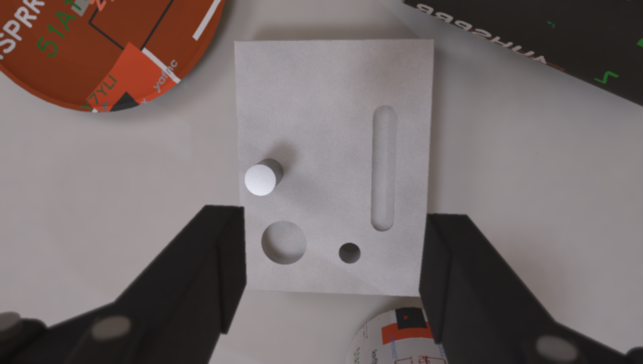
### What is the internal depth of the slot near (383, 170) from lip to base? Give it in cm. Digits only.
0.3

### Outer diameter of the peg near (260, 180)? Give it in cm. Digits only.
1.4

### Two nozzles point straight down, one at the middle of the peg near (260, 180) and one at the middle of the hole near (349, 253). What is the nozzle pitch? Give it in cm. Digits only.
5.6

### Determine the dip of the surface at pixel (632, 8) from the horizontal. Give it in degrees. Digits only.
7

